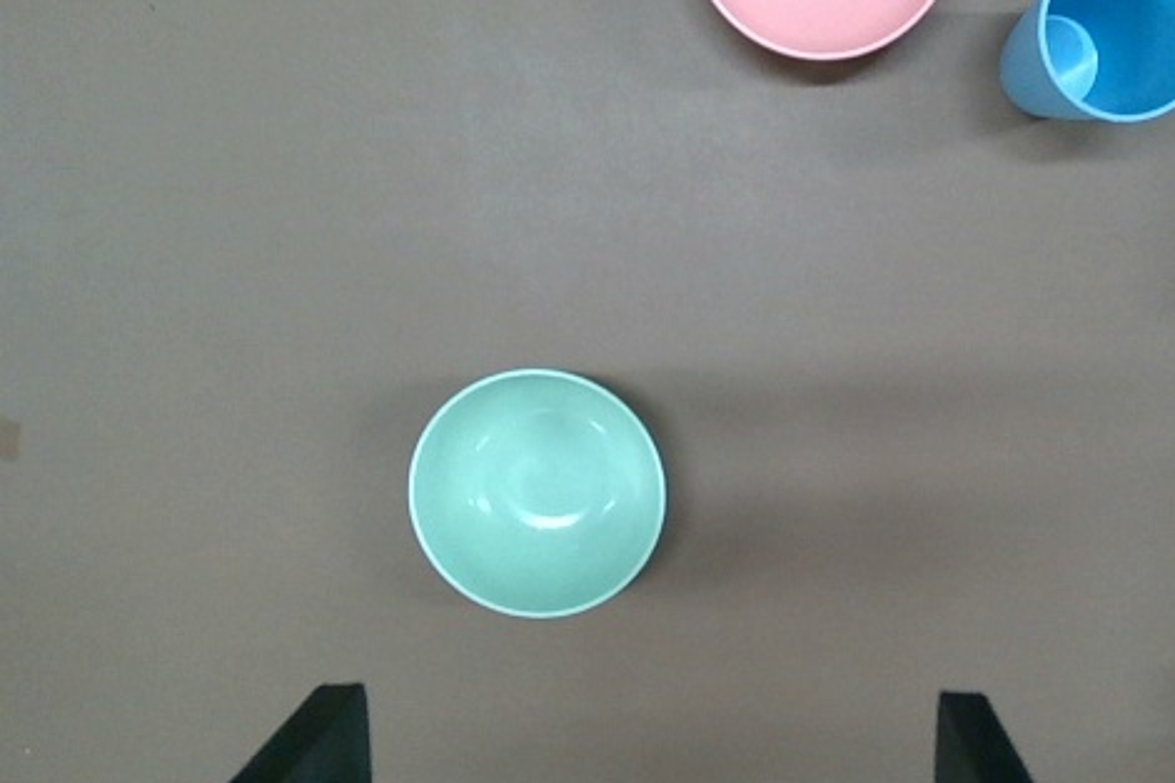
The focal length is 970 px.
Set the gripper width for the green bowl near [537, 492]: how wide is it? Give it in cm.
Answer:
13.6 cm.
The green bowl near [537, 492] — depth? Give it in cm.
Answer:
55.5 cm.
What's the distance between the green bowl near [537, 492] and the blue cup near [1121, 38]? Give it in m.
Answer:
0.401 m.
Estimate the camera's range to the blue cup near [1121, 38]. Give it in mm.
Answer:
498 mm.
